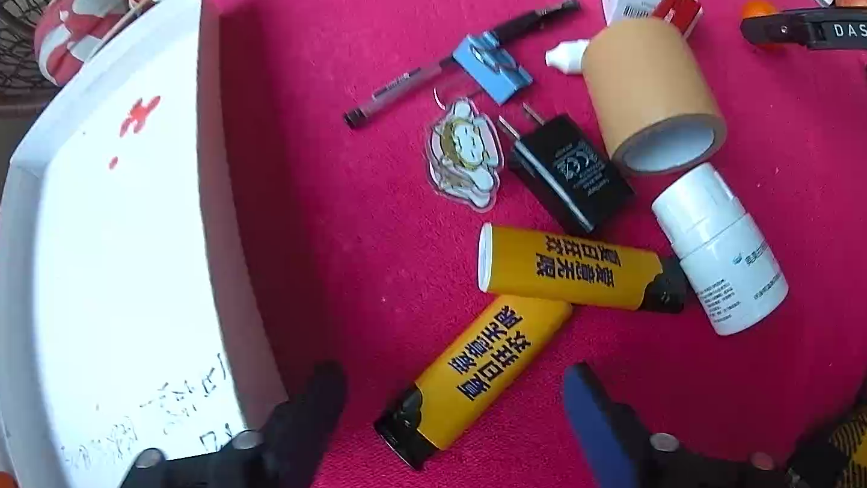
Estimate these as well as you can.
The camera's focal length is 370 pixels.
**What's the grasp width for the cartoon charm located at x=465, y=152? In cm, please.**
roughly 3.0 cm

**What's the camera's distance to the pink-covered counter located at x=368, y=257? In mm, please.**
roughly 138 mm

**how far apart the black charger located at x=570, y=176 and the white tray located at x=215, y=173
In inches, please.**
roughly 5.5 in

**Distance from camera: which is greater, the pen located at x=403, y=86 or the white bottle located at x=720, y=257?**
the pen

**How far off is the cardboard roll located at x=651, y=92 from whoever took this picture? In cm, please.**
roughly 10.0 cm

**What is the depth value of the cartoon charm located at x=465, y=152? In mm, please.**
roughly 131 mm

